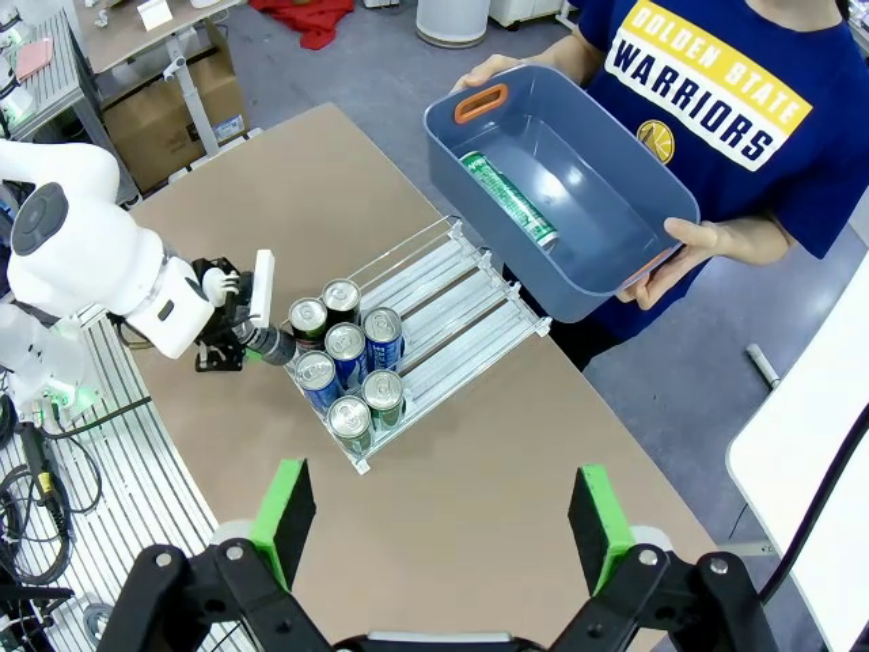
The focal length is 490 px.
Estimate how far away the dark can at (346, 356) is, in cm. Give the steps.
Physical size ≈ 4.1 cm
Edge pixels: (333, 358), (365, 354)
Apparent size = √((365 - 333)² + (358 - 354)²) = 32 px
Distance from the camera = focal length × physical size / apparent size = 490 × 4.1 / 32 = 62.8 cm
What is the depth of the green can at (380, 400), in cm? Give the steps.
Physical size ≈ 4.8 cm
Edge pixels: (365, 402), (404, 397)
Apparent size = √((404 - 365)² + (402 - 397)²) = 39 px
Distance from the camera = focal length × physical size / apparent size = 490 × 4.8 / 39 = 60.3 cm
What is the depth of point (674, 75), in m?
0.50
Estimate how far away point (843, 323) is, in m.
0.86
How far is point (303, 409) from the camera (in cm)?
71.9
